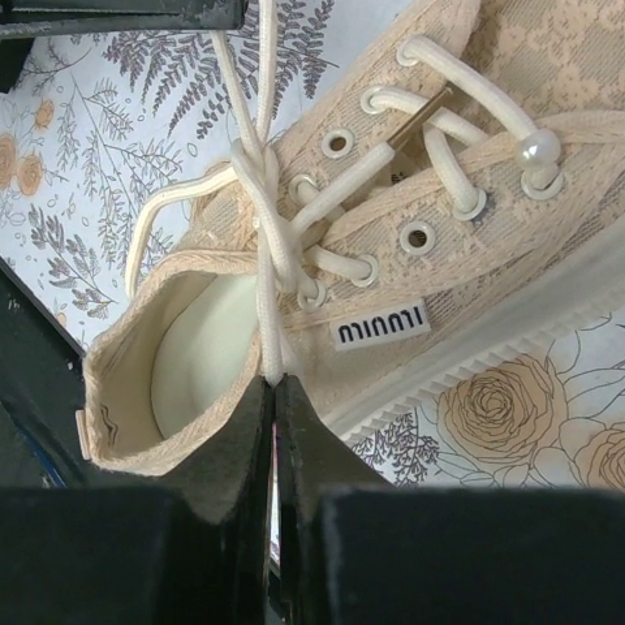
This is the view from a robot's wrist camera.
How much more forward travel do the fingers need to be level with the shoe at x=498, y=185 in inches? No need to be exact.
Answer: 1
Figure out whether the shoe at x=498, y=185 lies left or right of the hand.
Answer: right
